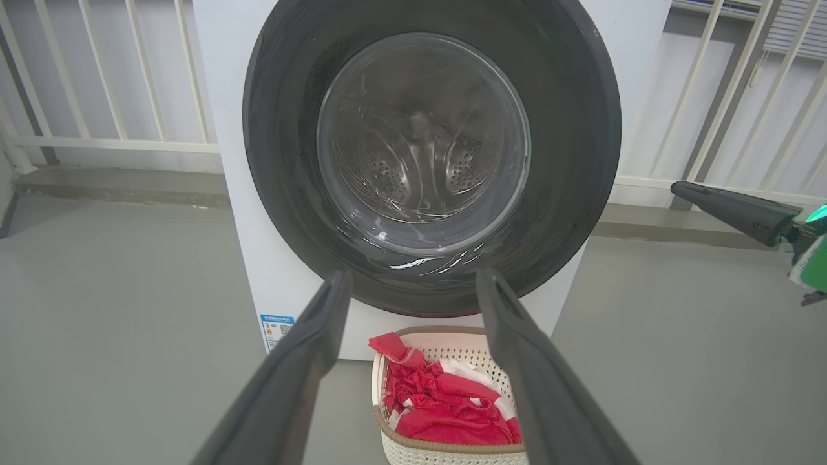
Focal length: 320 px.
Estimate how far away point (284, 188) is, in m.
0.466
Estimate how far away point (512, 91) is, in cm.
41.2
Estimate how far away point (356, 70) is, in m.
0.420
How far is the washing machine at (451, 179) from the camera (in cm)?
46.2
